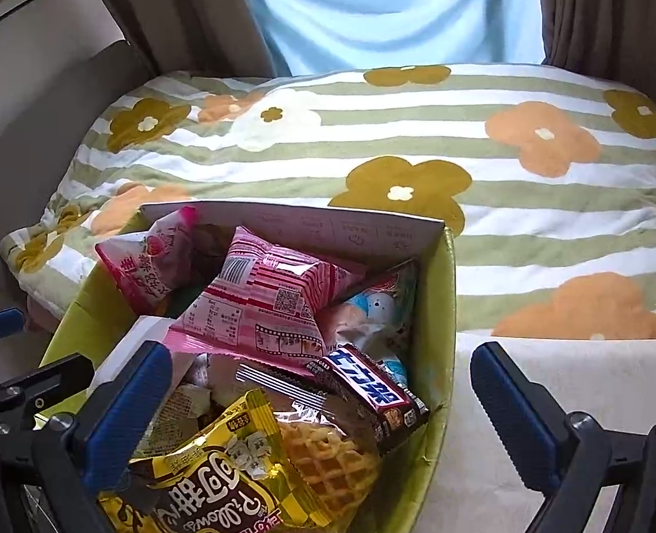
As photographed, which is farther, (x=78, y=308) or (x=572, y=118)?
(x=572, y=118)

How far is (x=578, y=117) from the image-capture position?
679 millimetres

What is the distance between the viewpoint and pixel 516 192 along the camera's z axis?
61.4 centimetres

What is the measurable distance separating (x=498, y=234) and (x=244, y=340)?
0.516 m

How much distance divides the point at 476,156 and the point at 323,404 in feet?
2.210

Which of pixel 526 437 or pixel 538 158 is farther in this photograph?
pixel 538 158

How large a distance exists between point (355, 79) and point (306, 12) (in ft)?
1.461

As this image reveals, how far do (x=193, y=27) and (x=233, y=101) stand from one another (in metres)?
0.466

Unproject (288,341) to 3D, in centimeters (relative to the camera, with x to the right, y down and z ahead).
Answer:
(-2.4, 4.7, 21.5)

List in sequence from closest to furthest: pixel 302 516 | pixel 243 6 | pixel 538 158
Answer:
pixel 302 516 → pixel 538 158 → pixel 243 6

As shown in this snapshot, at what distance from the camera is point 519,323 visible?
17.49 inches

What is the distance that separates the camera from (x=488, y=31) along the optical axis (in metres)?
0.999

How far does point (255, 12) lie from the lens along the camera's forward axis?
110.8 cm

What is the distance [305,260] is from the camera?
244 mm

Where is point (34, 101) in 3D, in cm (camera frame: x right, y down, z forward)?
(-102.1, -55.9, 80.6)

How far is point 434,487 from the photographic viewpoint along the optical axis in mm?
232

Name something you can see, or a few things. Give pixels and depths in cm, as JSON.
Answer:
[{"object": "chocolate bar", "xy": [371, 392], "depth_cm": 18.3}, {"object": "yellow waffle bag", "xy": [227, 479], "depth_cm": 13.5}, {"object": "pink packet", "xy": [262, 306], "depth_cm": 22.0}]

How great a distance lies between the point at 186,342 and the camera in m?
0.222
